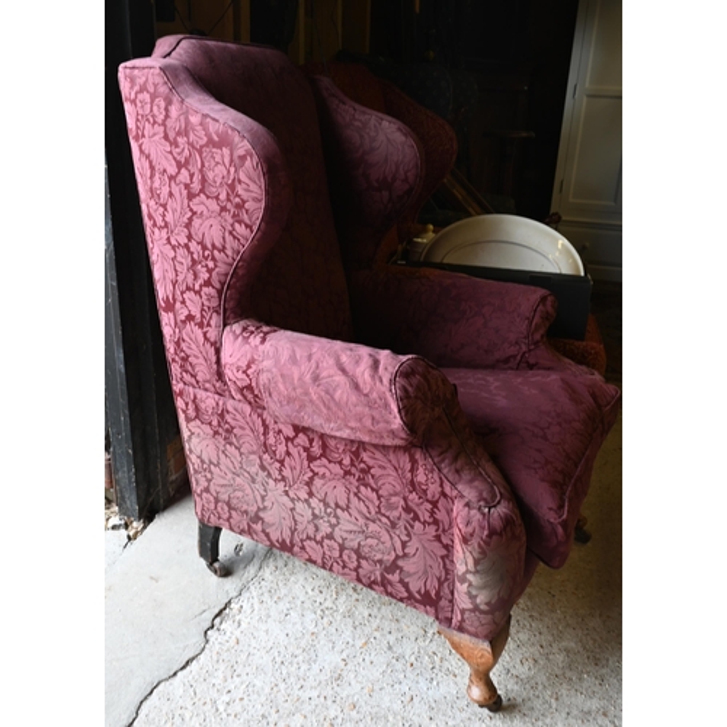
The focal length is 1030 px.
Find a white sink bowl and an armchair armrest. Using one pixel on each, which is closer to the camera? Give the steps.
White sink bowl: at (505, 246), depth ≈ 285.7 cm
Armchair armrest: at (335, 384), depth ≈ 185.4 cm
Comparison: 185.4 < 285.7
Closer to the camera: armchair armrest
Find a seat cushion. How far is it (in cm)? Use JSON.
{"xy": [541, 442], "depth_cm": 205.4}
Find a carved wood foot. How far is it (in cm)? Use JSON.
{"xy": [480, 663], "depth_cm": 201.4}
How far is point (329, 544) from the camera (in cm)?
210.9
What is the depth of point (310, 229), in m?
2.29
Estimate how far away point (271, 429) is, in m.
2.06
